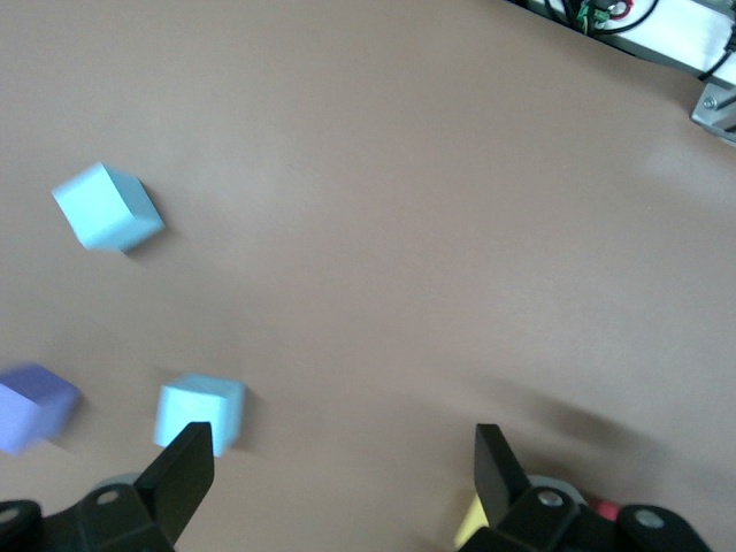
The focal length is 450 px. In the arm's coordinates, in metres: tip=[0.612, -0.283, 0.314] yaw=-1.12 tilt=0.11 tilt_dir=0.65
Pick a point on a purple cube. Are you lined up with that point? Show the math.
Purple cube: at (37, 399)
Spot straight below the gripper: (369, 342)
Error right in the picture ≈ -0.339 m
Error up in the picture ≈ -0.047 m
Picture right, in the arm's axes = (cos(yaw), sin(yaw)) = (cos(-1.12), sin(-1.12)) = (0.436, -0.900)
Picture up, in the arm's axes = (-sin(yaw), cos(yaw)) = (0.900, 0.436)
Move = error right × picture right + error up × picture up = -0.339 × (0.436, -0.900) + (-0.047) × (0.900, 0.436) = (-0.190, 0.285) m
Goal = tip + move = (0.612, -0.283) + (-0.190, 0.285) = (0.422, 0.002) m
Length of the move = √((-0.190)² + 0.285²) = 0.343 m
Lined up (within 0.02 m)? 0.343 ≥ 0.02, so no
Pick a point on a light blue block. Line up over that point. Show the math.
Light blue block: at (196, 397)
Spot straight below the gripper: (369, 342)
Error right in the picture ≈ -0.170 m
Error up in the picture ≈ -0.043 m
Picture right, in the arm's axes = (cos(yaw), sin(yaw)) = (cos(-1.12), sin(-1.12)) = (0.436, -0.900)
Picture up, in the arm's axes = (-sin(yaw), cos(yaw)) = (0.900, 0.436)
Move = error right × picture right + error up × picture up = -0.170 × (0.436, -0.900) + (-0.043) × (0.900, 0.436) = (-0.113, 0.134) m
Goal = tip + move = (0.612, -0.283) + (-0.113, 0.134) = (0.499, -0.149) m
Length of the move = √((-0.113)² + 0.134²) = 0.175 m
Lined up already (within 0.02 m)? 0.175 ≥ 0.02, so no
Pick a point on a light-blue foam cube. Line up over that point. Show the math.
Light-blue foam cube: at (110, 213)
Spot straight below the gripper: (369, 342)
Error right in the picture ≈ -0.250 m
Error up in the picture ≈ 0.139 m
Picture right, in the arm's axes = (cos(yaw), sin(yaw)) = (cos(-1.12), sin(-1.12)) = (0.436, -0.900)
Picture up, in the arm's axes = (-sin(yaw), cos(yaw)) = (0.900, 0.436)
Move = error right × picture right + error up × picture up = -0.250 × (0.436, -0.900) + 0.139 × (0.900, 0.436) = (0.016, 0.286) m
Goal = tip + move = (0.612, -0.283) + (0.016, 0.286) = (0.628, 0.003) m
Length of the move = √(0.016² + 0.286²) = 0.286 m
Lined up already (within 0.02 m)? 0.286 ≥ 0.02, so no
